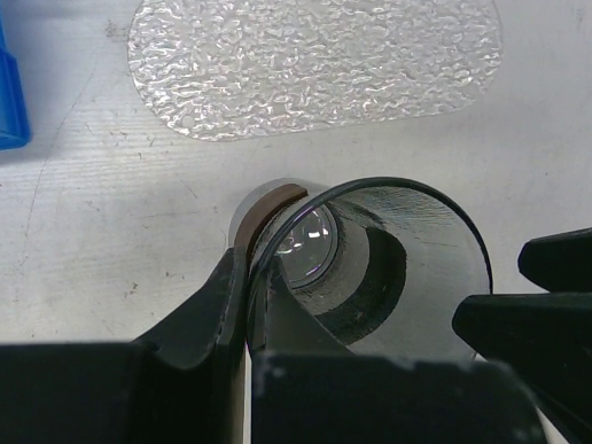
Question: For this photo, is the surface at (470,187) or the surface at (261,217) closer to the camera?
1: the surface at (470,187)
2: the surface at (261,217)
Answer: 2

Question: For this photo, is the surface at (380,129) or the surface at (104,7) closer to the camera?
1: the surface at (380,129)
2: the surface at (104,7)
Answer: 2

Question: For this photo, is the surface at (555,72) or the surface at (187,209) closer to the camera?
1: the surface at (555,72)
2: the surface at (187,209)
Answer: 2

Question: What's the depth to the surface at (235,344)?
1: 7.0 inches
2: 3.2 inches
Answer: 2

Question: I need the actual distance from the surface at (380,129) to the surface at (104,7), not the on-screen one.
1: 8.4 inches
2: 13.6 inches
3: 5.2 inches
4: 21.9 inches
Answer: 1

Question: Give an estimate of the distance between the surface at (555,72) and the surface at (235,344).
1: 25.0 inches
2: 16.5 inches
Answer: 2

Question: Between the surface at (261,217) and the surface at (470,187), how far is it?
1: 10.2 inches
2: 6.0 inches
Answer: 1

